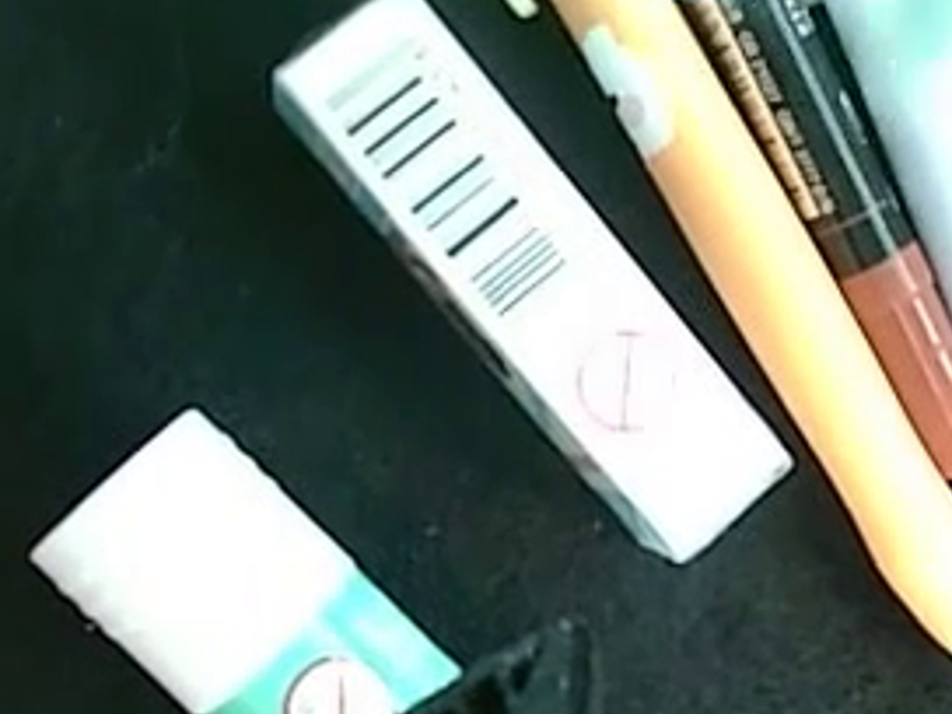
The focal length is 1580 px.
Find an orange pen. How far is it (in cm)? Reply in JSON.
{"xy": [761, 243], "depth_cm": 17.1}
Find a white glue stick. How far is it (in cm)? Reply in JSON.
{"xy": [211, 568], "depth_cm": 15.6}
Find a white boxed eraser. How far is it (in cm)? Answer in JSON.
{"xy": [537, 281], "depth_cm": 16.1}
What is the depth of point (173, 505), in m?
0.155
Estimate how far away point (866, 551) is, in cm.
18.7
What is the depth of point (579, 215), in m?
0.162
